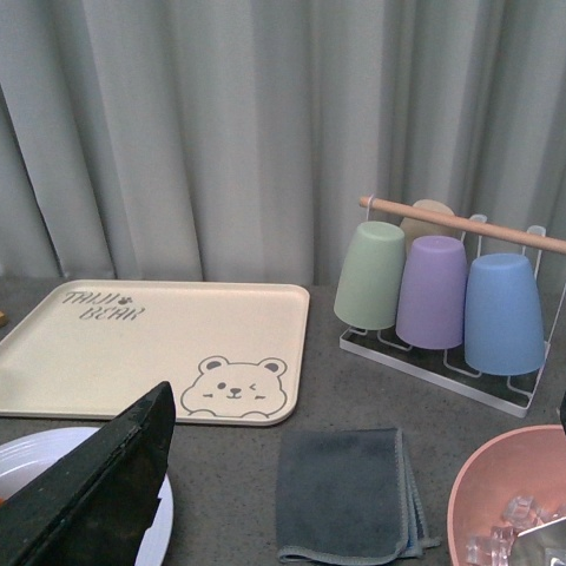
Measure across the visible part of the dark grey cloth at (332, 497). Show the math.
Physical span ≈ 12.3 cm
Edges: (276, 498), (417, 496)
Span in pixels = √((417 − 276)² + (498 − 496)²) = 141 px
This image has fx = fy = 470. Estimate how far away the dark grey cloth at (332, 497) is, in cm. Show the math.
Depth = focal length × physical span ÷ span in pixels = 470 × 12.3 ÷ 141 = 41.0 cm
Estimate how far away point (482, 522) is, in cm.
35.4
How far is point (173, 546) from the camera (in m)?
0.377
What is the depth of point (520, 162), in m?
0.646
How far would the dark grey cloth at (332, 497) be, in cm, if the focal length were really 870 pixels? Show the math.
Depth = focal length × physical span ÷ span in pixels = 870 × 12.3 ÷ 141 = 75.9 cm
